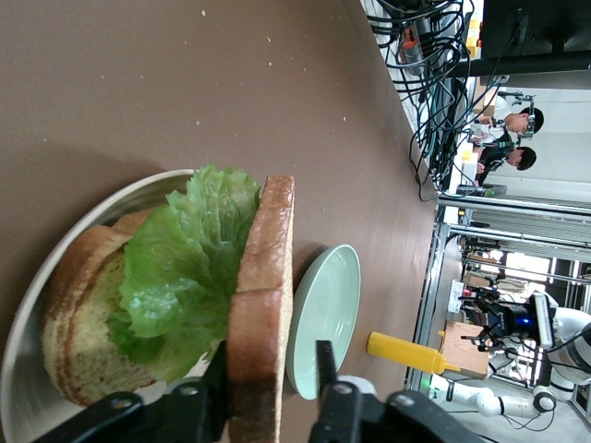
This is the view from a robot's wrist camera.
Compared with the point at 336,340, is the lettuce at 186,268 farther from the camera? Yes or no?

no

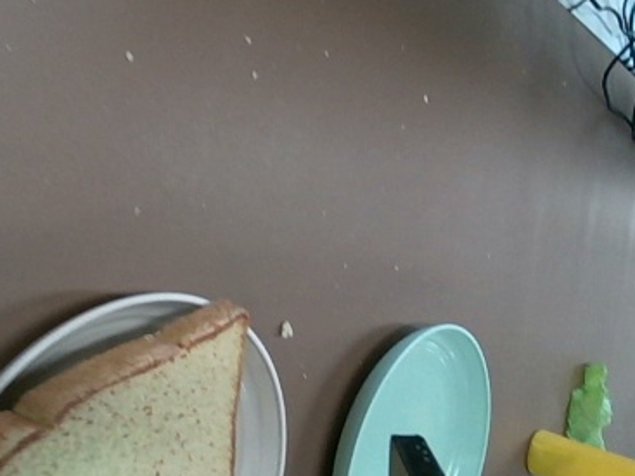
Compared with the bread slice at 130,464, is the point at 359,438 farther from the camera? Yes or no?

yes

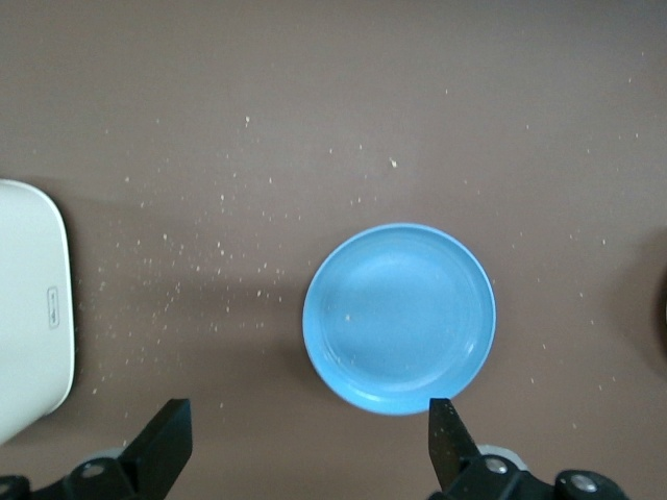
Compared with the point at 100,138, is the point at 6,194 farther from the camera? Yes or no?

no

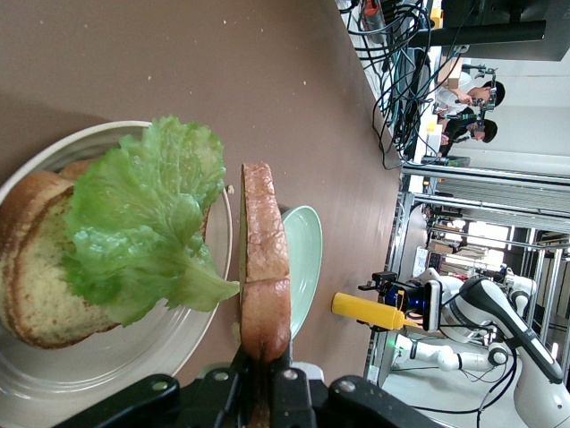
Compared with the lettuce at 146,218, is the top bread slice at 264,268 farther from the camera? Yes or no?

no

